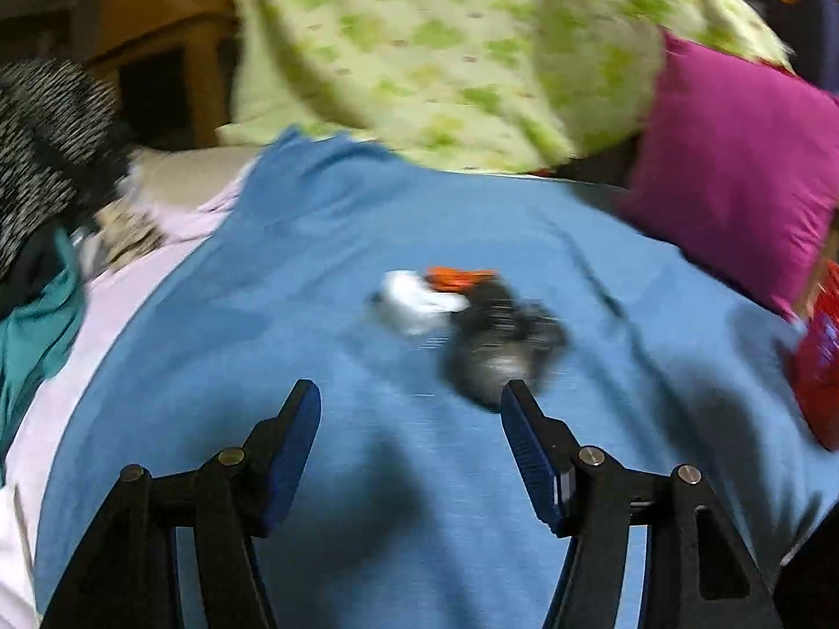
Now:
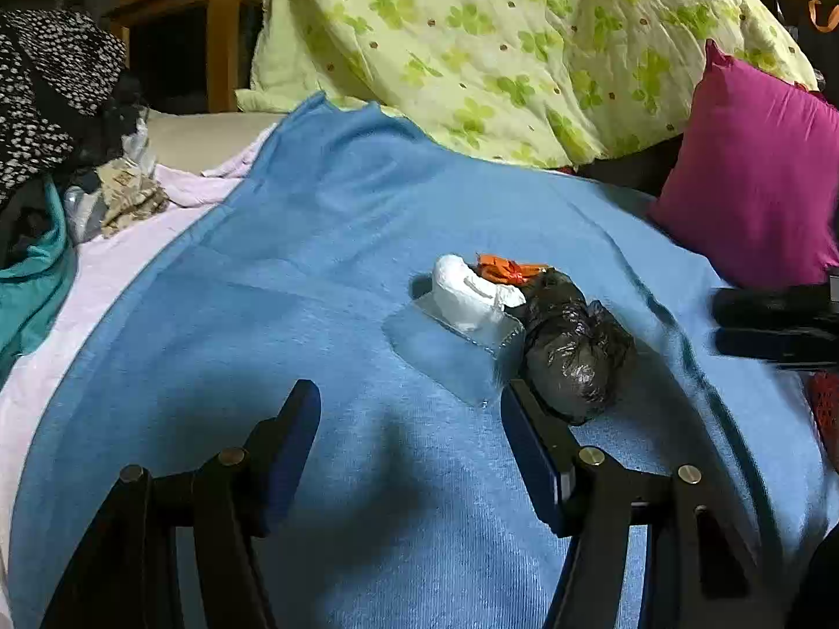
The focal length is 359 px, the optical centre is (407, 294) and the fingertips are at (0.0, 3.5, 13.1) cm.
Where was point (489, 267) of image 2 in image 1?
[435, 278]
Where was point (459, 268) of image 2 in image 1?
[406, 281]
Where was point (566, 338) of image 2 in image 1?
[493, 336]
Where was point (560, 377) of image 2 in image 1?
[488, 372]
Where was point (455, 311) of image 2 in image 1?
[400, 320]
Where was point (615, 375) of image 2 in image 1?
[540, 366]
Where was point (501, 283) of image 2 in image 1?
[448, 291]
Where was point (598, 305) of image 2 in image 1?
[533, 303]
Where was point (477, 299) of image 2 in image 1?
[423, 307]
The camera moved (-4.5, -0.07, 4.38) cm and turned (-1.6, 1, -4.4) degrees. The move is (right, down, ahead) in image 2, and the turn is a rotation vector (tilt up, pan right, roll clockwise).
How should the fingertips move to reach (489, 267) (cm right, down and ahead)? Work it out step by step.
In image 1: (435, 278)
Lens distortion: small
Without the rotation = (435, 278) rotated by (1.6, -1, 4.4) degrees = (430, 270)
Parallax in x = 430 - 489 = -59 px
Pixels from centre = 430 - 407 = 23 px
Depth = (focal length · move right - pixels from centre · move ahead) / parallax = (359 · (-4.5) - 23 · 4.38) / (-59) = (-1615.5 - 100.74) / (-59) = -1716.24 / (-59) = 29.1 cm
Right of the camera = (x - centre x) · depth / focal length = (489 - 407) · 29.1 / 359 = 6.6 cm
Down from the camera = (y - centre y) · depth / focal length = (267 - 294) · 29.1 / 359 = -2.2 cm
Offset = (right, down, depth) - fingertips = (6.6, -2.2, 29.1) - (0.0, 3.5, 13.1) = (6.6, -5.7, 16.0) cm
Is that point where the fingertips would close? no
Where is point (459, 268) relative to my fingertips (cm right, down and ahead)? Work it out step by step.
In image 1: (406, 281)
Lens distortion: small
Without the rotation = (406, 281) rotated by (1.6, -1, 4.4) degrees = (401, 271)
Parallax in x = 401 - 459 = -58 px
Pixels from centre = 401 - 407 = -6 px
Depth = (focal length · move right - pixels from centre · move ahead) / parallax = (359 · (-4.5) - (-6) · 4.38) / (-58) = (-1615.5 - (-26.28)) / (-58) = -1589.22 / (-58) = 27.4 cm
Right of the camera = (x - centre x) · depth / focal length = (459 - 407) · 27.4 / 359 = 4.0 cm
Down from the camera = (y - centre y) · depth / focal length = (268 - 294) · 27.4 / 359 = -2.0 cm
Offset = (right, down, depth) - fingertips = (4.0, -2.0, 27.4) - (0.0, 3.5, 13.1) = (4.0, -5.5, 14.3) cm
Is that point where the fingertips would close? no
